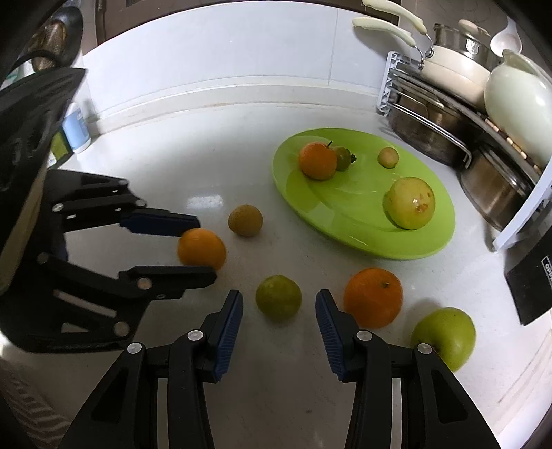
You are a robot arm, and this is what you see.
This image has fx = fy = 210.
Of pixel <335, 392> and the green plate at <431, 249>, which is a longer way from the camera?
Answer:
green plate at <431, 249>
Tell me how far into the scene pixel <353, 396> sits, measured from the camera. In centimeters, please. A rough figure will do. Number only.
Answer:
10
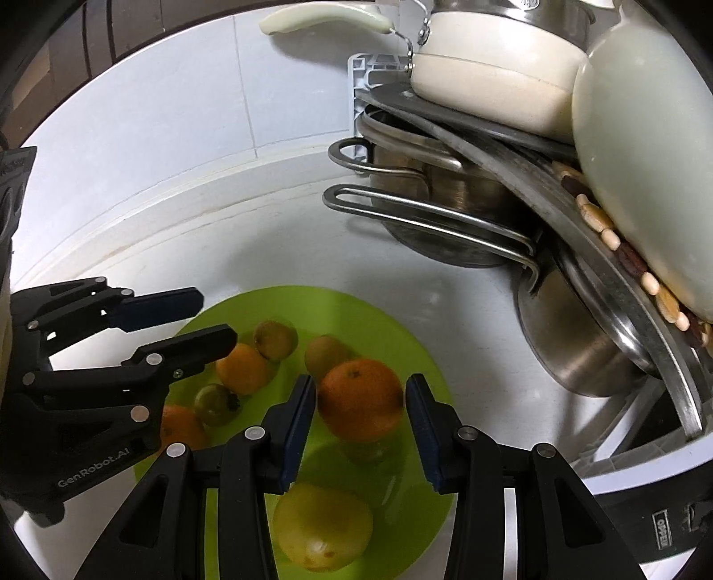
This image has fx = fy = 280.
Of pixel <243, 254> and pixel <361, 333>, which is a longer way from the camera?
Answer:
pixel <243, 254>
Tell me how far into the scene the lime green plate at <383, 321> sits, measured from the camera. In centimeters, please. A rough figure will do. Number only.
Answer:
18
